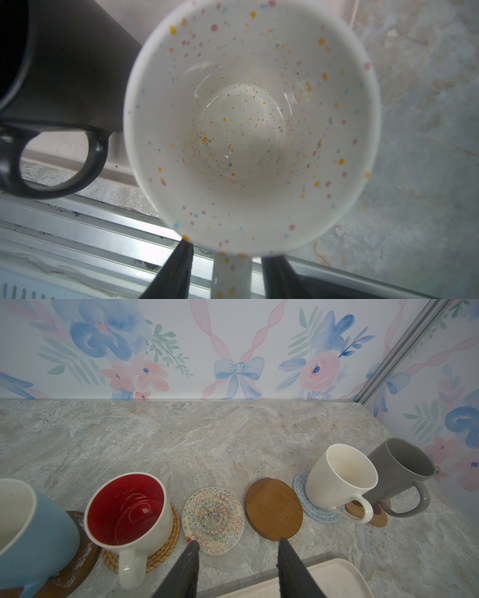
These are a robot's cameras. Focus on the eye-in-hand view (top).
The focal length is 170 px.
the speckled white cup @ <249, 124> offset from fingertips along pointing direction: 8.0 centimetres.
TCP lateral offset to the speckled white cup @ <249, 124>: 2.2 centimetres to the right.
